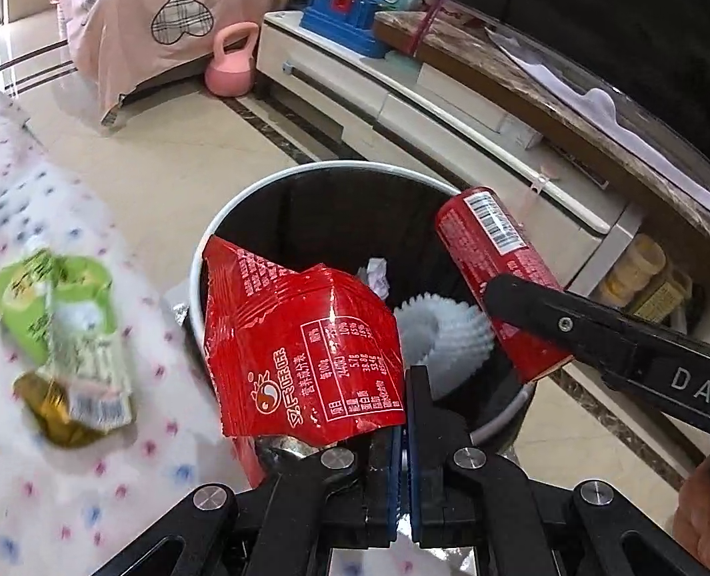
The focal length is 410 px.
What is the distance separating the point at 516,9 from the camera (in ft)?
2.50

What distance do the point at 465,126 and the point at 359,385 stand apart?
825mm

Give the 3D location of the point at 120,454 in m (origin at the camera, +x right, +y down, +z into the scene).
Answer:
(-0.113, 0.078, 0.160)

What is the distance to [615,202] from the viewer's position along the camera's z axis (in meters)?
0.72

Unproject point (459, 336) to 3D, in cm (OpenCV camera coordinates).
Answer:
(6.5, 3.1, 24.9)

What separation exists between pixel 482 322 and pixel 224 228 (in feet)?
0.57

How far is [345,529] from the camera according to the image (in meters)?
0.07

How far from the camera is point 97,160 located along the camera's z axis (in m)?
0.96

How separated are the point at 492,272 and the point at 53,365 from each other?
0.20m

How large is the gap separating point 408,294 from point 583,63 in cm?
78.3

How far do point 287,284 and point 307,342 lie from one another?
1.9 cm

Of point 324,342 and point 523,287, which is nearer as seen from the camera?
point 324,342

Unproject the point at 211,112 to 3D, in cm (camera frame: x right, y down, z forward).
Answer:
(-47.8, -55.7, 118.6)

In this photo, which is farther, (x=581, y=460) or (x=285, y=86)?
(x=285, y=86)

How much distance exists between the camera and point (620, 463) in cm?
69.9

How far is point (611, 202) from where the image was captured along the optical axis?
71.9 centimetres

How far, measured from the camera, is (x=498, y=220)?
0.17m

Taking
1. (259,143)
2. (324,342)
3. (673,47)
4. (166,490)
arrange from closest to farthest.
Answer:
1. (324,342)
2. (166,490)
3. (673,47)
4. (259,143)

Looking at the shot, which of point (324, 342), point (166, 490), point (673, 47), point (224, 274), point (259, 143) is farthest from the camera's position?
point (259, 143)

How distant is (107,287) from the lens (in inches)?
8.17

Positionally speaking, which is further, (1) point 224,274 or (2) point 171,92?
(2) point 171,92

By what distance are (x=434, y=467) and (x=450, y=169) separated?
859 mm

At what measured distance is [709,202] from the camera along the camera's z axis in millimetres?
572
